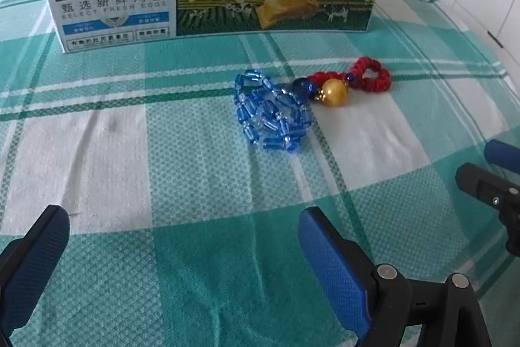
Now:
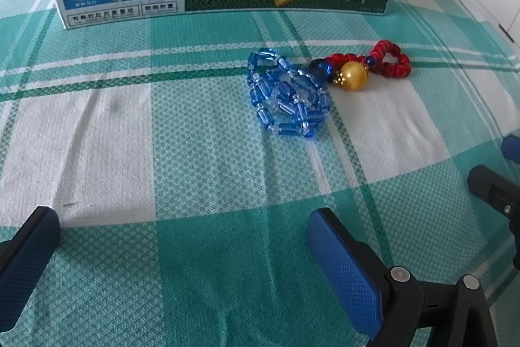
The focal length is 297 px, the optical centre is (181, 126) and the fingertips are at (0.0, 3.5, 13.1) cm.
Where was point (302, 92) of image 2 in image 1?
[285, 109]
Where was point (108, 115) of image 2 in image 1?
[107, 134]
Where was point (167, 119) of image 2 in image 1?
[161, 137]
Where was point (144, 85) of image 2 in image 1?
[140, 106]
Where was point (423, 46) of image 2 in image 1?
[404, 60]
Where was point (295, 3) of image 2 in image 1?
[280, 25]
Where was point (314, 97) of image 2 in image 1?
[296, 114]
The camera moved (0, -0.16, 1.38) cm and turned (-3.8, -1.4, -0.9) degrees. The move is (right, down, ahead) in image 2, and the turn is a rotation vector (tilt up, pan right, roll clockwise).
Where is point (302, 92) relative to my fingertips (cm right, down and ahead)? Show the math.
Same point in image 1: (285, 109)
Lens distortion: small
Without the rotation = (285, 109) rotated by (3.8, 1.4, 0.9) degrees = (294, 91)
Disparity in x = 294 - 302 = -8 px, too small to triangulate
Estimated depth: about 14.3 cm
Right of the camera: about 6.2 cm
Down from the camera: about -1.8 cm
From the fingertips = (right, down, depth) - fingertips = (6.2, -1.8, 14.3) - (0.0, 3.5, 13.1) = (6.2, -5.3, 1.2) cm
Would the fingertips close on that exact spot? no
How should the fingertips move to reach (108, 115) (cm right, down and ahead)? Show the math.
Same point in image 1: (107, 134)
Lens distortion: small
Without the rotation = (107, 134) rotated by (3.8, 1.4, 0.9) degrees = (115, 113)
Disparity in x = 115 - 108 = 7 px, too small to triangulate
Estimated depth: about 14.4 cm
Right of the camera = (x - centre x) * depth / focal length = (108 - 181) * 14.4 / 297 = -3.5 cm
Down from the camera = (y - centre y) * depth / focal length = (115 - 126) * 14.4 / 297 = -0.5 cm
From the fingertips = (right, down, depth) - fingertips = (-3.5, -0.5, 14.4) - (0.0, 3.5, 13.1) = (-3.5, -4.0, 1.3) cm
Would the fingertips close on that exact spot? no
